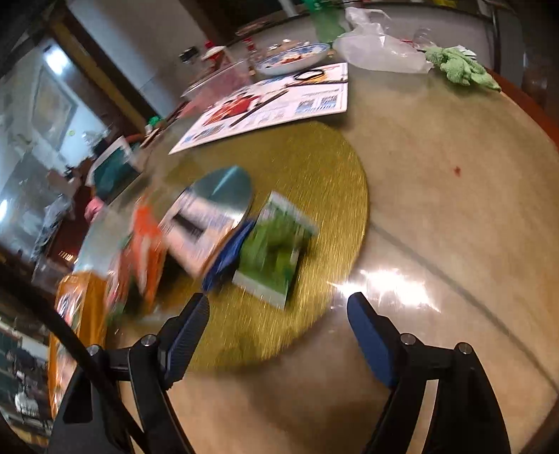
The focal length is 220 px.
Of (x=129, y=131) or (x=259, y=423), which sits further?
(x=129, y=131)

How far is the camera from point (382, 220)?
0.16 metres

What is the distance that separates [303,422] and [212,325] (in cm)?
10.1

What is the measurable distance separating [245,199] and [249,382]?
15.8 centimetres

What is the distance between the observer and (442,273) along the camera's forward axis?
0.12 m

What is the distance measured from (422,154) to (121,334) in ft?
1.38

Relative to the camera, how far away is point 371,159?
7.54 inches

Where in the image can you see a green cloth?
(458,67)

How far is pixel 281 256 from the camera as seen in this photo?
133mm

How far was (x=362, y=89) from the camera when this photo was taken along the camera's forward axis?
25.3 cm

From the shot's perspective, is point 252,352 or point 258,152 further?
point 258,152

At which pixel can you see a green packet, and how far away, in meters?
(275, 245), 0.132 meters

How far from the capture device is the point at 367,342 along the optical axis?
81 mm

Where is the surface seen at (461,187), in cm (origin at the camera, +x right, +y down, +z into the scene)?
(15.7, -3.6, 13.8)

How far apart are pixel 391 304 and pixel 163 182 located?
1.141 feet

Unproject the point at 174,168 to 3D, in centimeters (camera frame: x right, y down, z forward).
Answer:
(-17.2, -9.9, 32.2)

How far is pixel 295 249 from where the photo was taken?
137 mm

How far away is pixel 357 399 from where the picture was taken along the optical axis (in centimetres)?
10.0

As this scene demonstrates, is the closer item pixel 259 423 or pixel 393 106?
pixel 259 423
